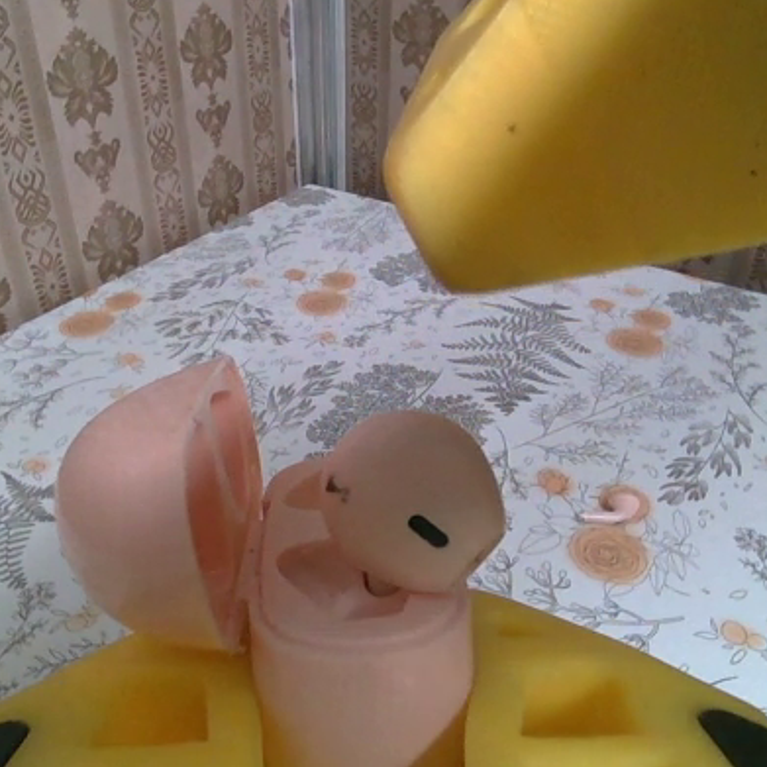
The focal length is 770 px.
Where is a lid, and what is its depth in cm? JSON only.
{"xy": [159, 479], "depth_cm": 6.2}
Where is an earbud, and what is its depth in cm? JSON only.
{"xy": [409, 497], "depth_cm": 6.6}
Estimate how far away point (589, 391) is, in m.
0.504
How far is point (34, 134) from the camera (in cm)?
56.9
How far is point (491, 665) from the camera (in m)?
0.069
